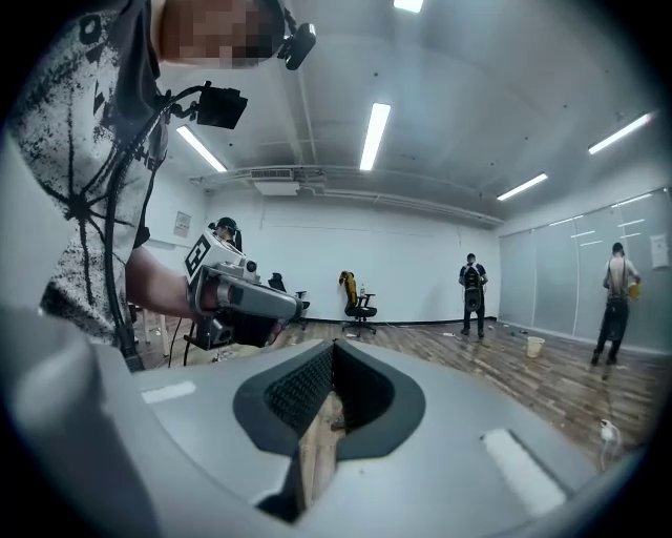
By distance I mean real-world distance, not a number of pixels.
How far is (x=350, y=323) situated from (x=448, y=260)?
294.2cm

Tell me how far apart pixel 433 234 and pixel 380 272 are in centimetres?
171.3

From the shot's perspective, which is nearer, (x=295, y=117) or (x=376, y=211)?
(x=295, y=117)

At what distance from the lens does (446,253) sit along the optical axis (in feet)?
11.751

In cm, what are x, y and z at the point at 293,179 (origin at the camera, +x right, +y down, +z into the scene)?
(-87.7, -175.3, 303.6)

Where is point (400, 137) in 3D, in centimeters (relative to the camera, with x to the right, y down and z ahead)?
(124.4, -241.3, 244.6)

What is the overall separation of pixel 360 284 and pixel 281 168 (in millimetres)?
2977

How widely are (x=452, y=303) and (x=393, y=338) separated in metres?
2.106

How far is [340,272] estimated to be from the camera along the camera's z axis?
11.799 ft

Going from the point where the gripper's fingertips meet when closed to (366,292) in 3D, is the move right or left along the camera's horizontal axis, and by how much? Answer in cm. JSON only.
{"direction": "right", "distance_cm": 72.4}

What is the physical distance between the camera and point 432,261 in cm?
357.6

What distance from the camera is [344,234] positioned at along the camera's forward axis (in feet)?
12.036

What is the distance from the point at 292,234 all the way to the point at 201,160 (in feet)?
9.257

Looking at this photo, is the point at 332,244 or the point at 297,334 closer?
the point at 297,334

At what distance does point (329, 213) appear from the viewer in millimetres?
3715

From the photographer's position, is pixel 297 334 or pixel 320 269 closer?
pixel 297 334

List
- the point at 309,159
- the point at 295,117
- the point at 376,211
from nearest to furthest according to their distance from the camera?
the point at 295,117 → the point at 309,159 → the point at 376,211

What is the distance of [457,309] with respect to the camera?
345.8 centimetres

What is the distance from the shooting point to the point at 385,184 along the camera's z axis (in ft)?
11.424

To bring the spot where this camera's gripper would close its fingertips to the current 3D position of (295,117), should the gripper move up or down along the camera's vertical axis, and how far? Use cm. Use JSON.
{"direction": "up", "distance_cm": 247.0}

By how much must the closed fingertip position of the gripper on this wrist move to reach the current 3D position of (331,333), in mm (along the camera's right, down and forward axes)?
(-75, 1291, 2774)

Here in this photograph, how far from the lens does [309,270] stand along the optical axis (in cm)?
361.1

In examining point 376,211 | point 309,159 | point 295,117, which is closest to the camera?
point 295,117

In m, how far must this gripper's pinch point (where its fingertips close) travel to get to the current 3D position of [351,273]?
3.245

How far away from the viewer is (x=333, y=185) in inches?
137.14

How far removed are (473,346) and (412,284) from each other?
6.073 feet

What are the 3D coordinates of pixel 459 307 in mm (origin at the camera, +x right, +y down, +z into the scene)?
(3233, 1155, 3460)
